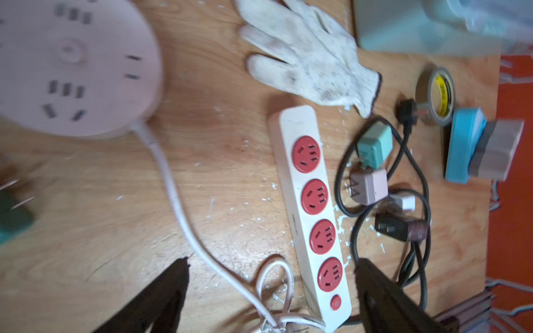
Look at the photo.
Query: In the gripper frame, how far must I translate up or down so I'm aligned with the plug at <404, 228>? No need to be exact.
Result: 11 cm down.
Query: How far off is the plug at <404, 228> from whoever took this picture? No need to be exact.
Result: 26 cm.
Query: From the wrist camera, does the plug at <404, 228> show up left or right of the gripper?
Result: Right.
